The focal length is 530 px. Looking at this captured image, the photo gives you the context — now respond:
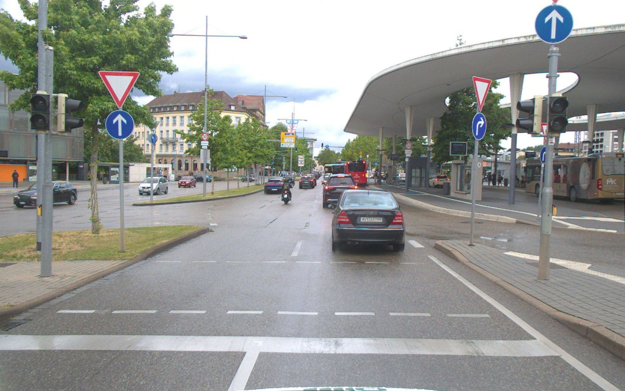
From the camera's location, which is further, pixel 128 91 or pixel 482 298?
pixel 128 91

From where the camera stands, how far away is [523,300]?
7.01m

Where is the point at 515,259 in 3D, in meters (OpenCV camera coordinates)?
(3.90, 1.25, 10.36)

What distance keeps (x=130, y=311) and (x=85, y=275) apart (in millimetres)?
2576

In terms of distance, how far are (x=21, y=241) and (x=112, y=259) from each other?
13.4 ft

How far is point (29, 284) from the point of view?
24.7 feet

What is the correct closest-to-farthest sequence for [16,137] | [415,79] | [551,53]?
[551,53], [415,79], [16,137]

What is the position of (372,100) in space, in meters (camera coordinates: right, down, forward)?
(4.83, -7.66, 45.88)

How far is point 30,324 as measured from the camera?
5833 mm

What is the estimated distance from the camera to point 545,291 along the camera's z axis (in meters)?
7.36

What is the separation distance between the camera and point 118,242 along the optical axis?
12.3 m

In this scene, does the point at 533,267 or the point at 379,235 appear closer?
the point at 533,267

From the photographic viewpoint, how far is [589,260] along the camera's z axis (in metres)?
10.2

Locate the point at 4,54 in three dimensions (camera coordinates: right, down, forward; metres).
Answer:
(-7.44, -3.13, 12.49)

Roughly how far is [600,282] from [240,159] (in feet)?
145

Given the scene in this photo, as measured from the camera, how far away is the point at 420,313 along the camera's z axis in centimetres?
635

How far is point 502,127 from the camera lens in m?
39.5

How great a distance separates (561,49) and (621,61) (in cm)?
2185

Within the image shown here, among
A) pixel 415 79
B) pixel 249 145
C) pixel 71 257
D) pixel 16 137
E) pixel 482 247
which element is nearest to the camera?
pixel 71 257

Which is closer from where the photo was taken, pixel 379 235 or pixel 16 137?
pixel 379 235

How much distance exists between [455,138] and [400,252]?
3058cm

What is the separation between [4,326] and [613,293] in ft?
24.6

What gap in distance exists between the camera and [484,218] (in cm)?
2062
